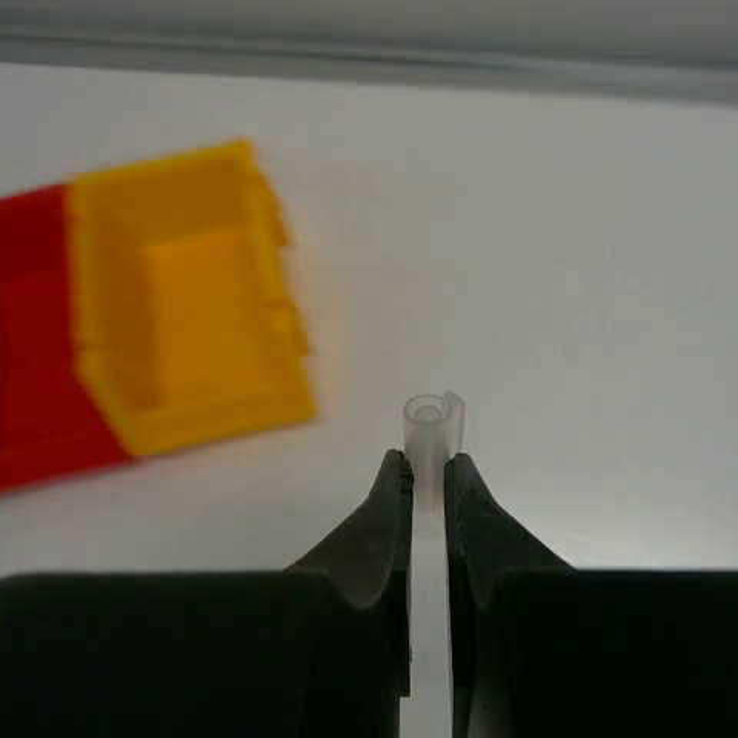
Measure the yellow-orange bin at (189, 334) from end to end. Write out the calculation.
Physical size ≈ 18.0 cm
Edges: (150, 162), (210, 438)
Apparent size = sqrt((210 - 150)^2 + (438 - 162)^2) = 282 px
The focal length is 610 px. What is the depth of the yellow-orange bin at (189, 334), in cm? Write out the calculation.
Distance from the camera = focal length * physical size / apparent size = 610 * 18.0 / 282 = 38.9 cm
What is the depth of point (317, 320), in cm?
42.8
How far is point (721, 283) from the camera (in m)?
0.420
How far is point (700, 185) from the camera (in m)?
0.444
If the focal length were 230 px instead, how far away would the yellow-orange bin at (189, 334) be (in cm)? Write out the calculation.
Distance from the camera = focal length * physical size / apparent size = 230 * 18.0 / 282 = 14.7 cm
